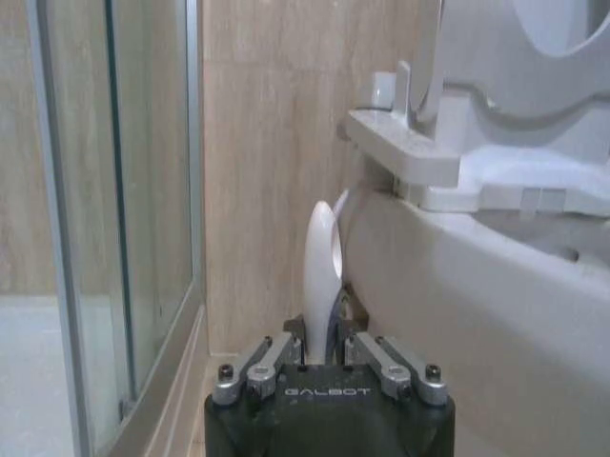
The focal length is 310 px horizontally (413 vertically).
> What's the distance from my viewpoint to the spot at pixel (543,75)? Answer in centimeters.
About 47.0 cm
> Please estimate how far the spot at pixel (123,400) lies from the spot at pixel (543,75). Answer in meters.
About 0.704 m
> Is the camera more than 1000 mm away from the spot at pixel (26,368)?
No
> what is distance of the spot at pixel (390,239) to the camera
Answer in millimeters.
About 518 mm
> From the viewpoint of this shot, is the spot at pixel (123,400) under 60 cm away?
Yes
